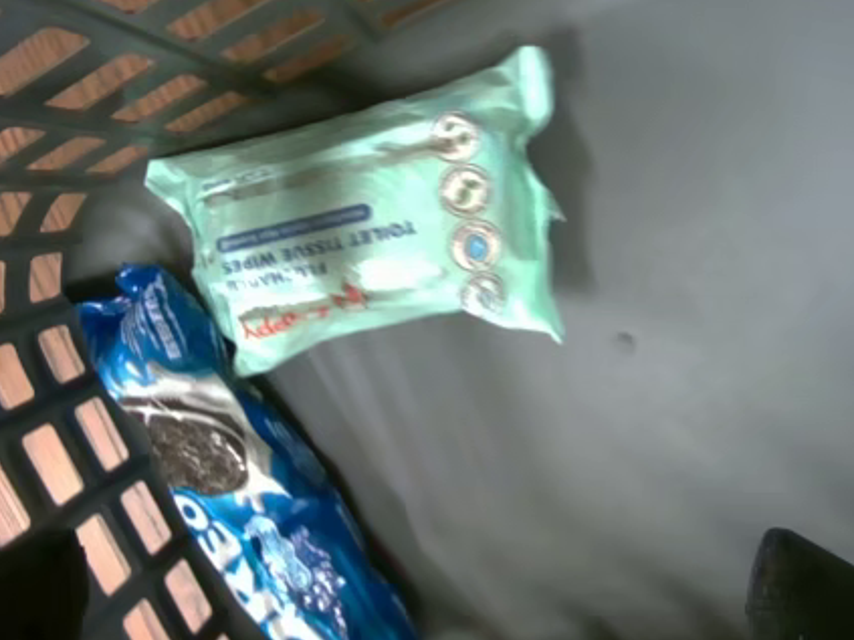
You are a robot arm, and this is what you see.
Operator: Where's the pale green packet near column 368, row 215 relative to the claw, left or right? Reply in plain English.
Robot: With the gripper as reference, the pale green packet near column 368, row 215 sits to the left.
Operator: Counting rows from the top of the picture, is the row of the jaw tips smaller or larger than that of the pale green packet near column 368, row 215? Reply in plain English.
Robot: The row number is larger for the jaw tips.
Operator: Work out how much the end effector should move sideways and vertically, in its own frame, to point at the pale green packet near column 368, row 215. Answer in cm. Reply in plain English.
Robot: To center the pale green packet near column 368, row 215 on the tool axis, the gripper moves 1.1 centimeters to the left and 2.1 centimeters up.
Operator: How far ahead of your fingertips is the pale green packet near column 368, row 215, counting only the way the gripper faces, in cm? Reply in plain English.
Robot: In the pointing direction, the distance still to close between the jaws and the pale green packet near column 368, row 215 is 11.2 centimeters.
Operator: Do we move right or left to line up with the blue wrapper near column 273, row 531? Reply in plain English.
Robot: The blue wrapper near column 273, row 531 lies to the gripper's left.
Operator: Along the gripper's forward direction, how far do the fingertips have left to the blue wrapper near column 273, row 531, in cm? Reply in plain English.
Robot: The approach depth from the fingertips to the blue wrapper near column 273, row 531 is about 10.2 centimeters.
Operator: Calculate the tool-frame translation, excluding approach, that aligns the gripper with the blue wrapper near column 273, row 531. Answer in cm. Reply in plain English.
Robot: In the gripper's frame, pointing the fingers straight at the blue wrapper near column 273, row 531 calls for a shift of 4.6 centimeters to the left and 8.8 centimeters down.
